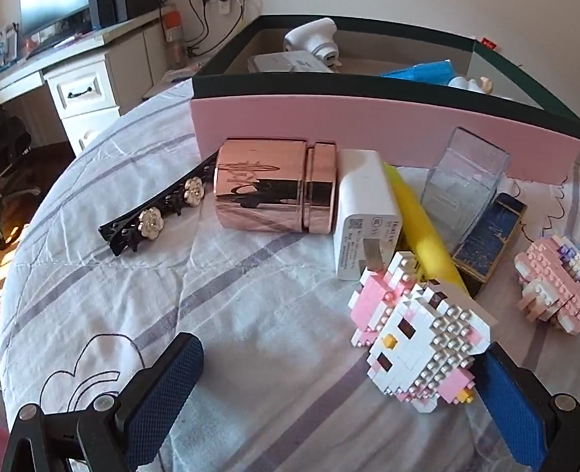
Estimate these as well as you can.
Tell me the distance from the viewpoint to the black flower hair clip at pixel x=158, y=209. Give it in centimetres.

16.2 centimetres

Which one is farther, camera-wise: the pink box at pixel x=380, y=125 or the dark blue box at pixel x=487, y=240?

The pink box

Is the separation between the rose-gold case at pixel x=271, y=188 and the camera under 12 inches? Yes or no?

Yes

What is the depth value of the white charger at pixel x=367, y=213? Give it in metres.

0.114 metres

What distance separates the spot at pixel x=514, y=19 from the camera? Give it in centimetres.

91.6 centimetres

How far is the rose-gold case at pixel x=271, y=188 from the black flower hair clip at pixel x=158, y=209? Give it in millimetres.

71 millimetres

